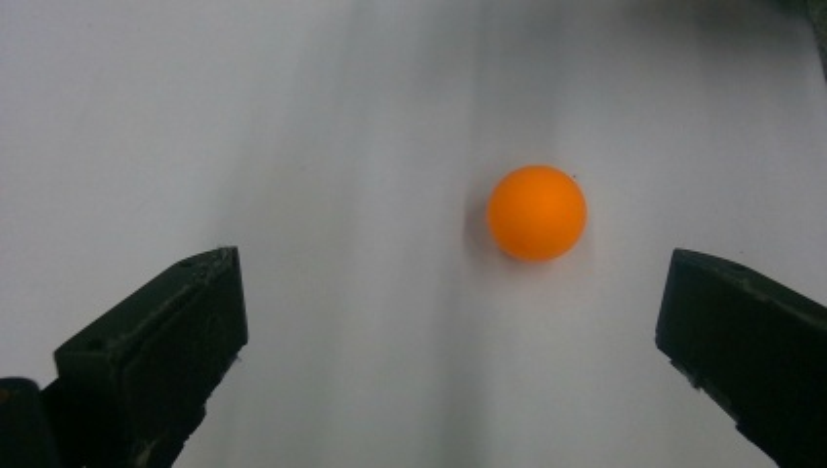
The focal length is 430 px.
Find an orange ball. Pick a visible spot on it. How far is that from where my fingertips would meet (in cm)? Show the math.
Where the fingertips would meet: pixel (449, 262), depth ≈ 11.4 cm
Orange ball: pixel (539, 199), depth ≈ 16.4 cm
Ahead = object depth − fingertip depth = 16.4 − 11.4 = 5.0 cm
Right of the fingertips ≈ 3.9 cm
Down from the fingertips ≈ -2.1 cm
Distance = √(ahead² + right² + down²) = √(5.0² + 3.9² + (-2.1)²) = 6.7 cm
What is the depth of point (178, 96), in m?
0.244
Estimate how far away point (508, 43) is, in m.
0.233
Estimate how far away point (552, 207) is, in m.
0.164
